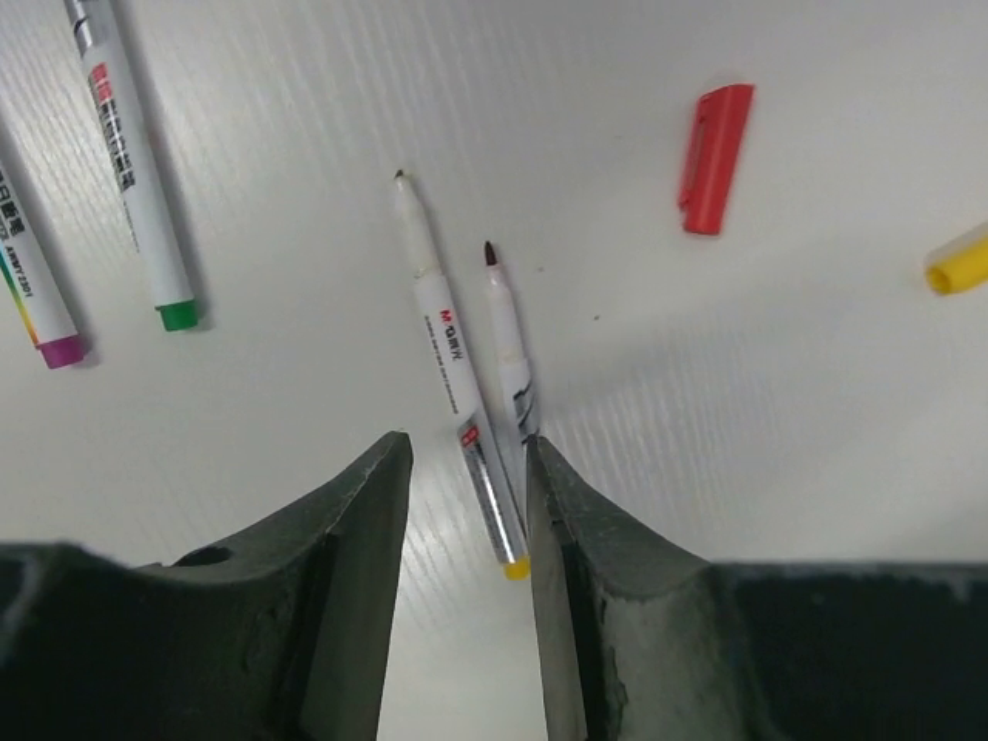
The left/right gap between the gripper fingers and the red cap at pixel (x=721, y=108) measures 6.2 cm to the right.
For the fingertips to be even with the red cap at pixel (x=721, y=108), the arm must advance 8.5 cm.
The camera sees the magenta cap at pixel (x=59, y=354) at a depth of 16.5 cm.
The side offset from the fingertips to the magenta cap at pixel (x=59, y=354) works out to 12.1 cm to the left.
